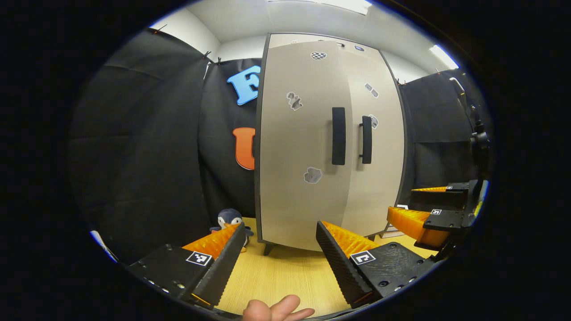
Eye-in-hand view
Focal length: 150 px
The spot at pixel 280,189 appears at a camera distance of 14.8 in.
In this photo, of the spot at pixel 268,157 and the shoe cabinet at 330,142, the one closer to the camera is the shoe cabinet at 330,142.
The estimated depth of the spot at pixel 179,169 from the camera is 26.3 in.
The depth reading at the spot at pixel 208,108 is 31.6 in.
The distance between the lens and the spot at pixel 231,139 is 34.3 in.
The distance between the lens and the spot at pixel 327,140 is 12.6 in.
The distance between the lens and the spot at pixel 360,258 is 2.4 in.
